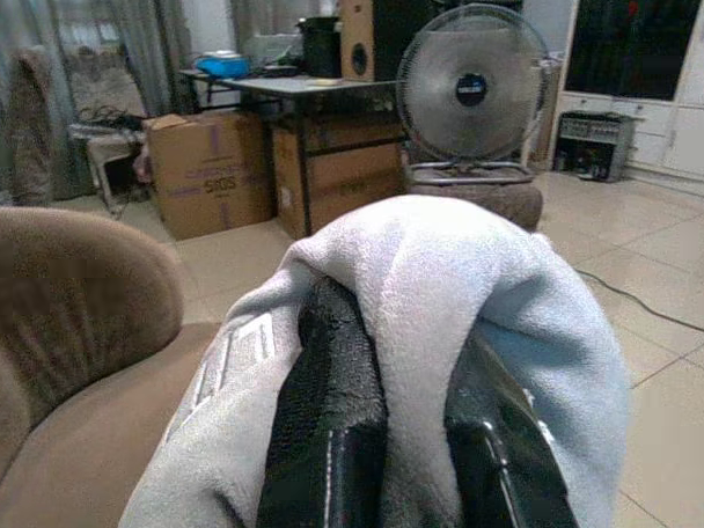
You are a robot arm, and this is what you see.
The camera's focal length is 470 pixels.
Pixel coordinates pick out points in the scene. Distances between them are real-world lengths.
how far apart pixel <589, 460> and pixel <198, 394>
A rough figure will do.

about 8cm

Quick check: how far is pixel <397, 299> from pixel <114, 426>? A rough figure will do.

about 75cm

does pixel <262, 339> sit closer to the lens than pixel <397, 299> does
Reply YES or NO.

NO

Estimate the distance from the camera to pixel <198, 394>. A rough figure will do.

about 11cm

